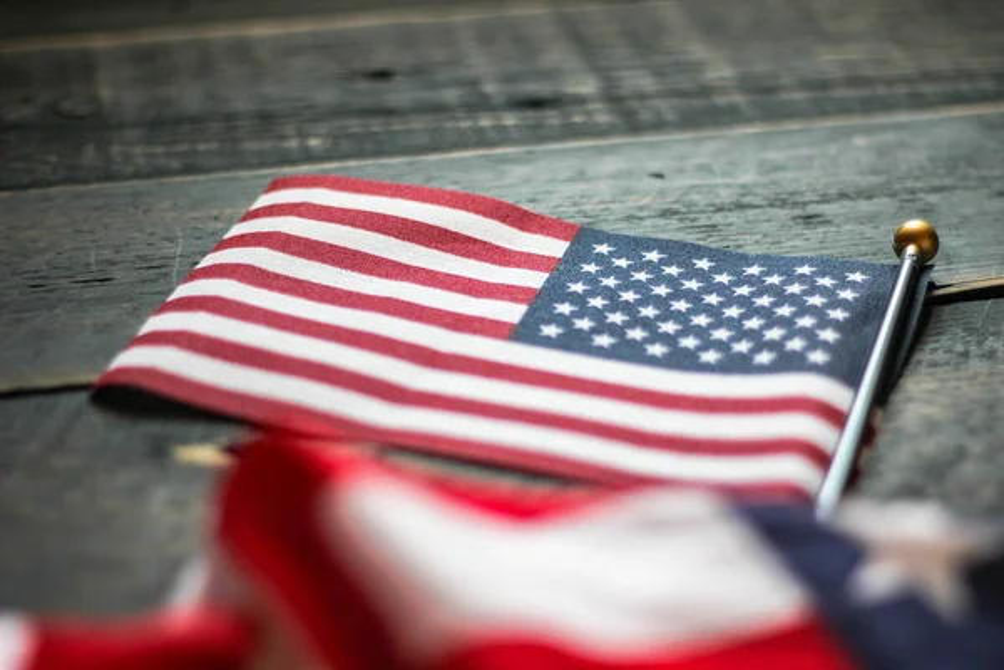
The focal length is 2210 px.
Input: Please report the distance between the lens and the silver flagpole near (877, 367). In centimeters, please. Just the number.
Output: 41.9
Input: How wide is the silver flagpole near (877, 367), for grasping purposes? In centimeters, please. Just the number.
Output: 0.3
